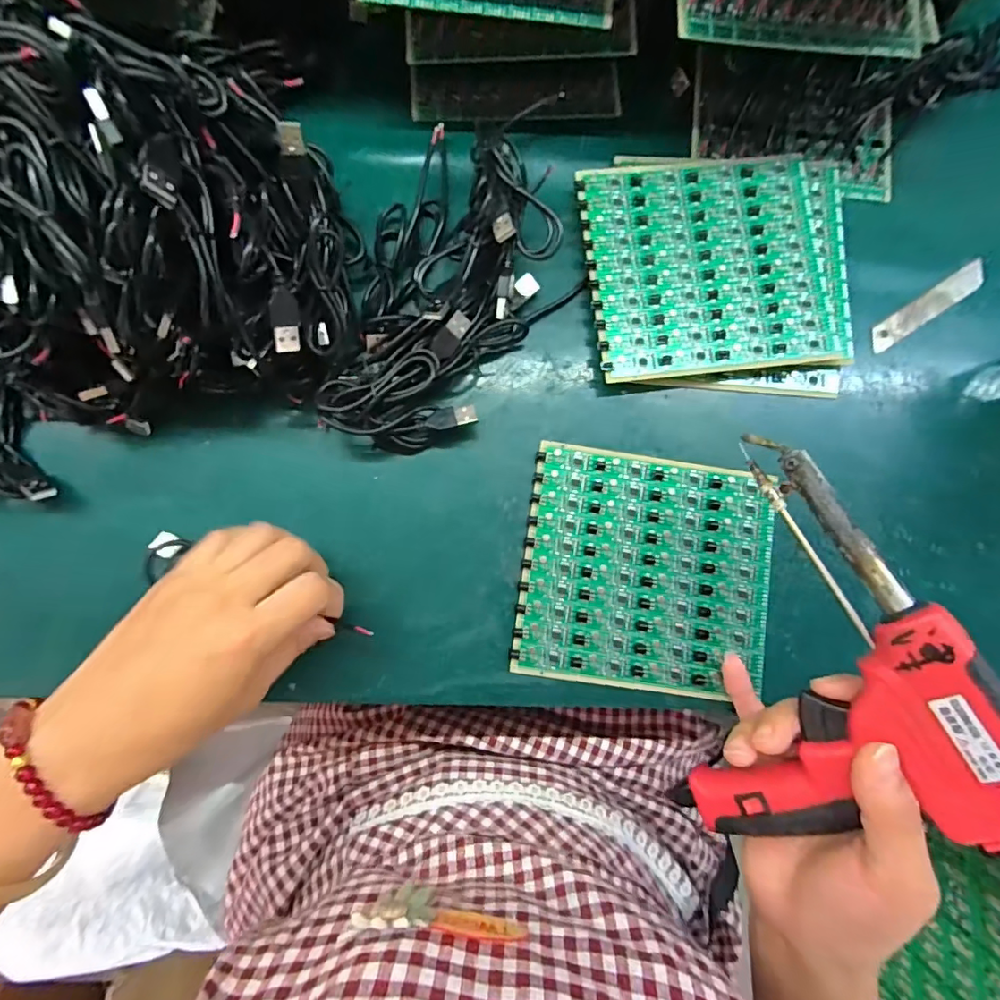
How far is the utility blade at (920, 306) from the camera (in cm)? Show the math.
Edges: (872, 345), (984, 269)
Physical size ~ 9.2 cm
Size in the image = sqrt((984 - 872)**2 + (345 - 269)**2) = 135 px
Focal length ~ 510 px
Depth = focal length * physical size / size in the image = 510 * 9.2 / 135 = 34.8 cm
